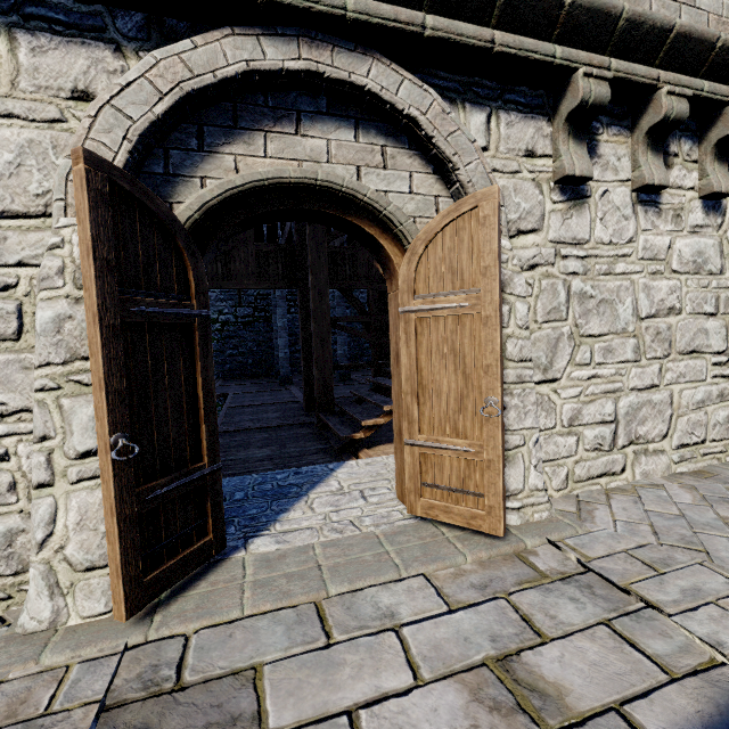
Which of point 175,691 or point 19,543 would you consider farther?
point 19,543

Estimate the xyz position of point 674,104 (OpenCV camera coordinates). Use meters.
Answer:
(2.94, -2.46, 3.45)

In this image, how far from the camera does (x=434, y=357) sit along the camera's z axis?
9.95ft

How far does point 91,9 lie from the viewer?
236 centimetres

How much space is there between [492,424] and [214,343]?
1892cm

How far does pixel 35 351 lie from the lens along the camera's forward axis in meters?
2.19

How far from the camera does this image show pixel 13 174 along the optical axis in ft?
7.50

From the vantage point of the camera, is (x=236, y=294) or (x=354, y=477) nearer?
(x=354, y=477)

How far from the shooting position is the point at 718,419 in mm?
4352

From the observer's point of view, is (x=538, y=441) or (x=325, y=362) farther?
(x=325, y=362)

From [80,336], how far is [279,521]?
88.0 inches

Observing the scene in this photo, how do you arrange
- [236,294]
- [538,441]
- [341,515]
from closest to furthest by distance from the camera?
[538,441], [341,515], [236,294]

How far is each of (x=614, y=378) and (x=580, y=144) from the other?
2.34 m

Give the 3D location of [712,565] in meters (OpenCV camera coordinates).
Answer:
(2.41, 1.39, 2.52)

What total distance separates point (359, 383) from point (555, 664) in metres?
12.4

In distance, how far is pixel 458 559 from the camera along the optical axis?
107 inches

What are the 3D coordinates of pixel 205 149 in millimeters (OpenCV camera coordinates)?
(-1165, -1574, 2672)

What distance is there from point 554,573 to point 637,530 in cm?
102

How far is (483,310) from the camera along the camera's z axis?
275 centimetres

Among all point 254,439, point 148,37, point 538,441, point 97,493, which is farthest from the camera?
point 254,439

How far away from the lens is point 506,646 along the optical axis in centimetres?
199

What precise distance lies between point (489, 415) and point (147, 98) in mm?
3156

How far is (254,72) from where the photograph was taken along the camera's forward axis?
255 cm
